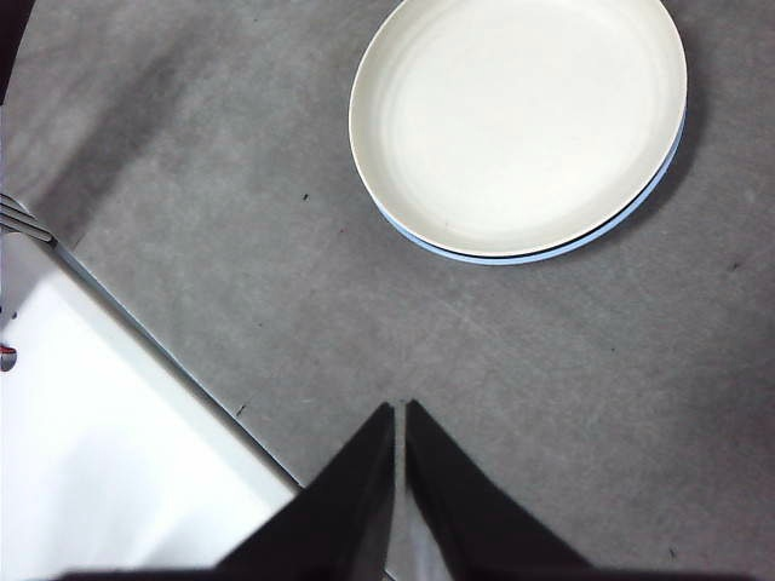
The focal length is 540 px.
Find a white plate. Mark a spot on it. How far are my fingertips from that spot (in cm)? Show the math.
Where the fingertips would meet: pixel (401, 419), depth ≈ 12.3 cm
White plate: pixel (517, 121), depth ≈ 35.7 cm
Ahead = object depth - fingertip depth = 35.7 - 12.3 = 23.4 cm
Right of the fingertips ≈ 7.8 cm
Down from the fingertips ≈ -13.9 cm
Distance = √(ahead² + right² + down²) = √(23.4² + 7.8² + (-13.9)²) = 28.3 cm
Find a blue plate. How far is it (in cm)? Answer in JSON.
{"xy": [560, 251], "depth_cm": 30.9}
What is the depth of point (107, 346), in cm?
41.8
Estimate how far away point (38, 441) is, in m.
0.41
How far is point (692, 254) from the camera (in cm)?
30.7
